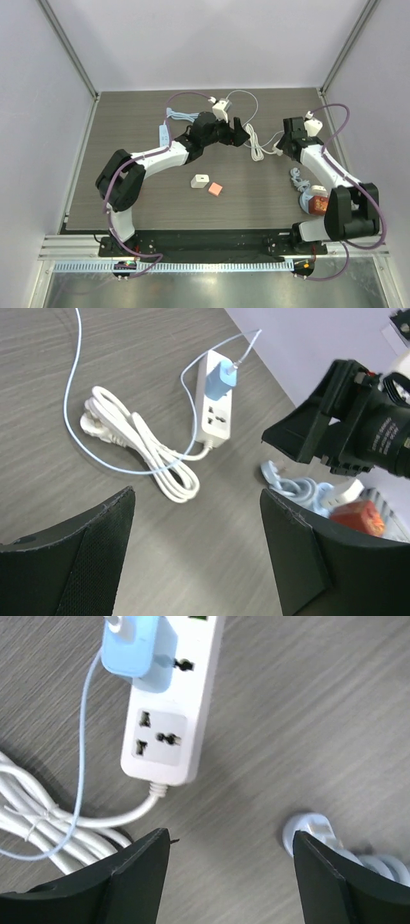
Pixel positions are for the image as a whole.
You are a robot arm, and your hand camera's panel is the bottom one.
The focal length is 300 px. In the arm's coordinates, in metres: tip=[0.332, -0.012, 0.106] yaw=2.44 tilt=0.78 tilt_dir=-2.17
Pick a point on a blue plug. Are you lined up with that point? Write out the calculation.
Blue plug: pixel (137, 651)
Where the gripper would land if lowered straight down: (243, 812)
Error right in the picture ≈ -0.050 m
Error up in the picture ≈ 0.095 m
Picture right, in the arm's axes = (cos(yaw), sin(yaw)) = (cos(2.44), sin(2.44)) = (-0.764, 0.645)
Picture up, in the arm's axes = (-sin(yaw), cos(yaw)) = (-0.645, -0.764)
Move = error right × picture right + error up × picture up = -0.050 × (-0.764, 0.645) + 0.095 × (-0.645, -0.764) = (-0.023, -0.105) m
Goal = tip + move = (0.332, -0.012) + (-0.023, -0.105) = (0.309, -0.117) m
Distance to move = √((-0.023)² + (-0.105)²) = 0.107 m
Lined up (within 0.02 m)? 0.107 ≥ 0.02, so no
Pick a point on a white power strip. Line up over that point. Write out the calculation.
White power strip: pixel (166, 716)
Where the gripper would land if lowered straight down: (243, 812)
Error right in the picture ≈ -0.050 m
Error up in the picture ≈ 0.069 m
Picture right, in the arm's axes = (cos(yaw), sin(yaw)) = (cos(2.44), sin(2.44)) = (-0.764, 0.645)
Picture up, in the arm's axes = (-sin(yaw), cos(yaw)) = (-0.645, -0.764)
Move = error right × picture right + error up × picture up = -0.050 × (-0.764, 0.645) + 0.069 × (-0.645, -0.764) = (-0.006, -0.085) m
Goal = tip + move = (0.332, -0.012) + (-0.006, -0.085) = (0.326, -0.097) m
Distance to move = √((-0.006)² + (-0.085)²) = 0.085 m
Lined up before the move (within 0.02 m)? 0.085 ≥ 0.02, so no
